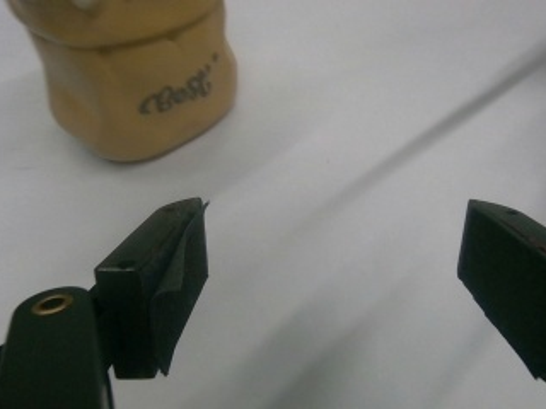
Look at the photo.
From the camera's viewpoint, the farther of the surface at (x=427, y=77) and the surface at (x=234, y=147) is the surface at (x=427, y=77).
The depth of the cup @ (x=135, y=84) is 14.2 centimeters.
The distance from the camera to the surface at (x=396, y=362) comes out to 12.9 centimeters.
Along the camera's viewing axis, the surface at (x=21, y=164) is 17.7 centimeters out.
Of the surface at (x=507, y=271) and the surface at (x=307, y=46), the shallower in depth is the surface at (x=507, y=271).
